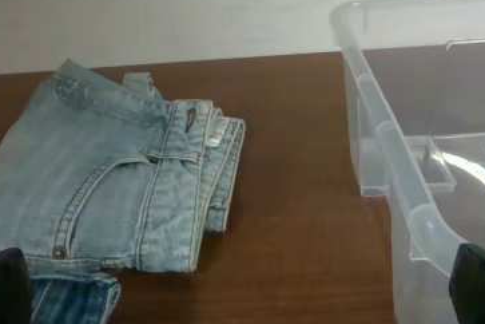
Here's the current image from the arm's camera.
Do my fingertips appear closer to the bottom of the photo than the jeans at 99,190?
Yes.

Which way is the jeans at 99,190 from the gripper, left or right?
Left, I think.

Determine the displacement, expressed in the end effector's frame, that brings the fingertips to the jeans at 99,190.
Move the gripper 111 mm to the left, 126 mm down and 202 mm forward.

